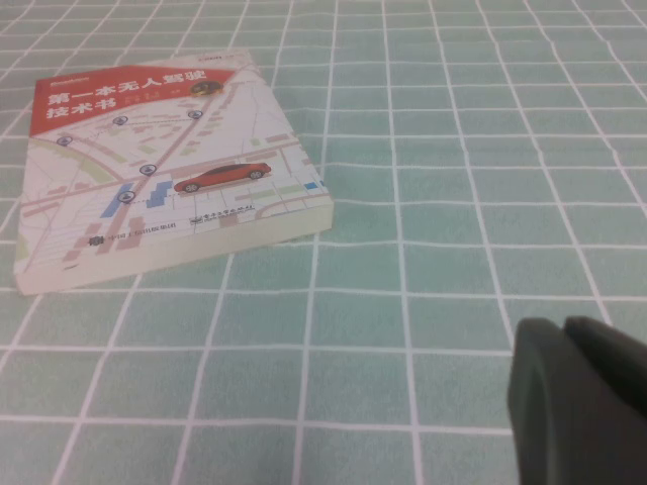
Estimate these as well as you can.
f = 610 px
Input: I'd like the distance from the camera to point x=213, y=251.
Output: 34.3 cm.
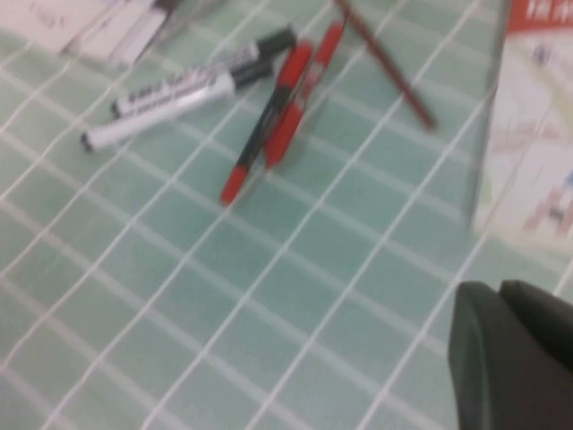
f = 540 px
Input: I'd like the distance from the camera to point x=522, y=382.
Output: 7.6 cm.
